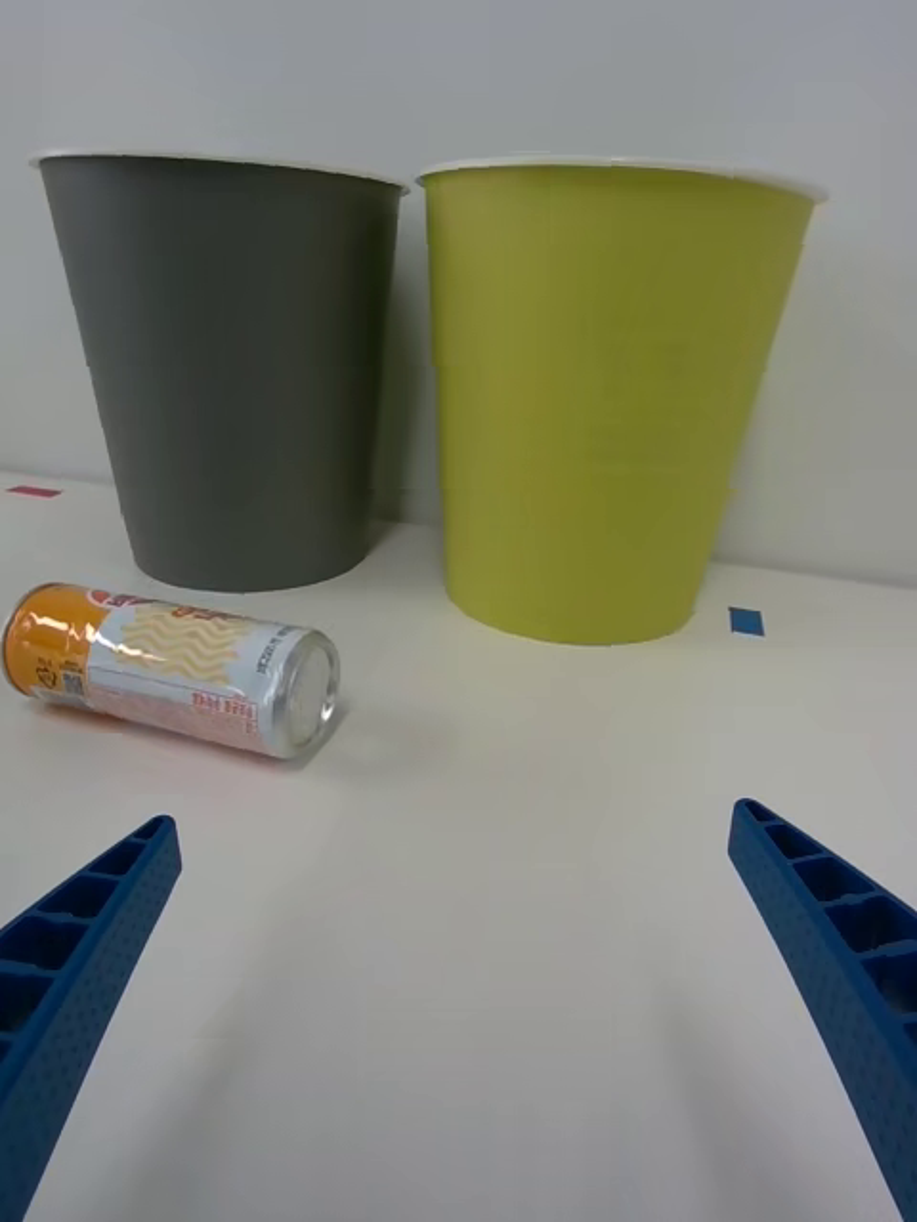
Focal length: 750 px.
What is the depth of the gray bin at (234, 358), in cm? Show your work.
True span ≈ 23.0 cm
Edges: (184, 584), (220, 160)
Span in the image = √((220 − 184)² + (584 − 160)²) = 426 px
Distance from the camera = focal length × true span / span in the image = 750 × 23.0 / 426 = 40.5 cm
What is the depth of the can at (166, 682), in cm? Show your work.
True span ≈ 4.9 cm
Edges: (158, 726), (181, 606)
Span in the image = √((181 − 158)² + (726 − 606)²) = 122 px
Distance from the camera = focal length × true span / span in the image = 750 × 4.9 / 122 = 30.1 cm
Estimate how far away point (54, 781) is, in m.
0.29
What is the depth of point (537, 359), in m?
0.35
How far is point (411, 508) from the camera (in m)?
0.59
